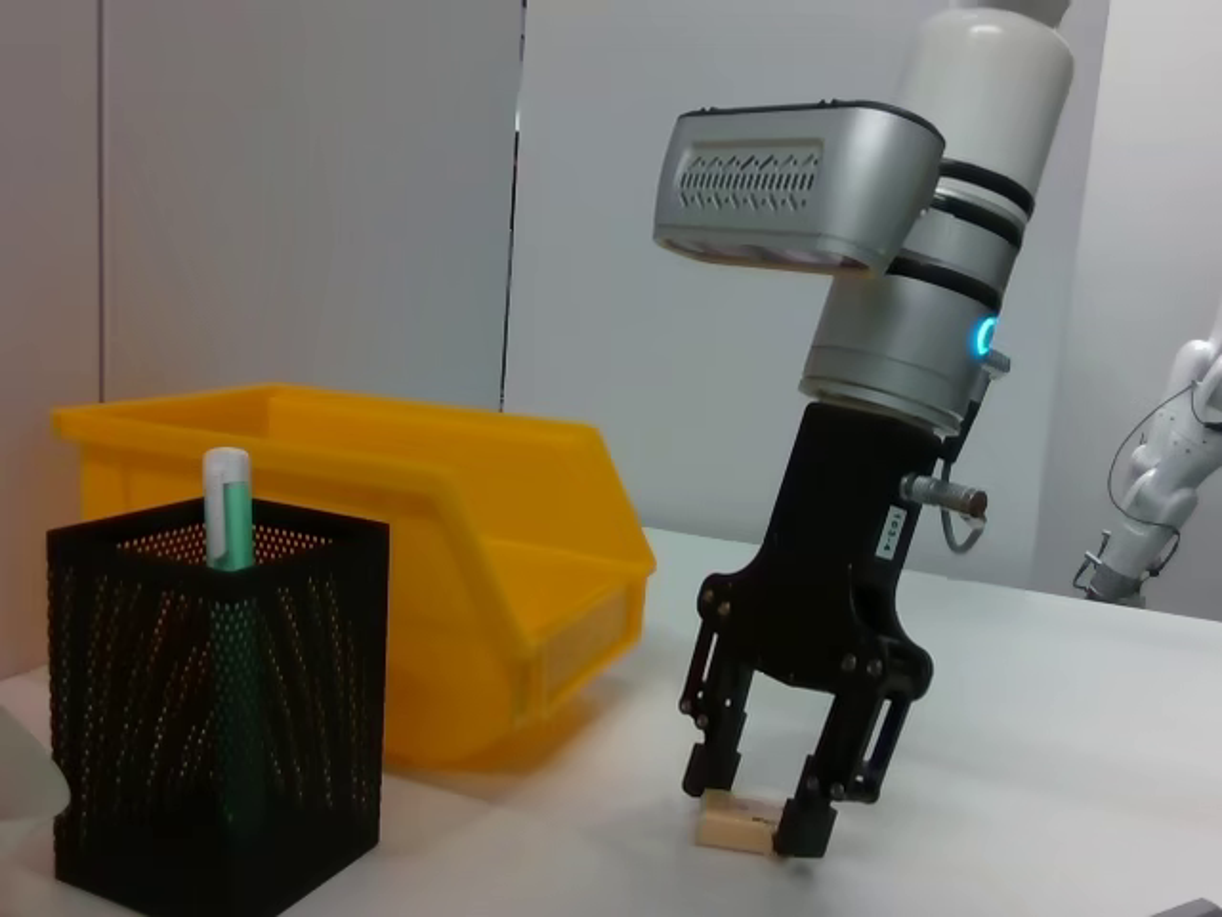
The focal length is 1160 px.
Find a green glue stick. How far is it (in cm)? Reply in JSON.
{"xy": [228, 528], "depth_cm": 38.3}
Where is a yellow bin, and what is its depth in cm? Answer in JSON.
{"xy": [459, 556], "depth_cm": 41.7}
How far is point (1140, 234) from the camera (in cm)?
211.9
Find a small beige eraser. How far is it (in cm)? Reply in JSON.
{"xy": [734, 828], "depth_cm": 40.1}
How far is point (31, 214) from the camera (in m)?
0.490
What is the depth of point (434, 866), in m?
0.382
